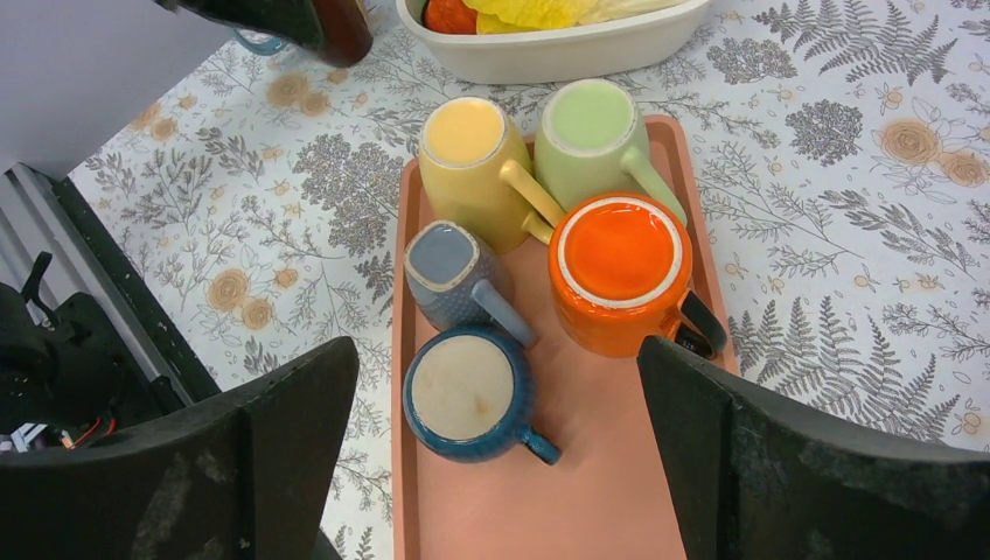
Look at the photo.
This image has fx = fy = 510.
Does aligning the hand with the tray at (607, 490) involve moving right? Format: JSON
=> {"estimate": true}
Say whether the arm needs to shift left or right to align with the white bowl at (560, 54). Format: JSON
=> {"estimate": "right"}
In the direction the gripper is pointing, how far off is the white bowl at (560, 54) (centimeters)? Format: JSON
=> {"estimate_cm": 32.2}
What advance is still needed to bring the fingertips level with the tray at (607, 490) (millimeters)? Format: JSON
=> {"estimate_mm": 26}
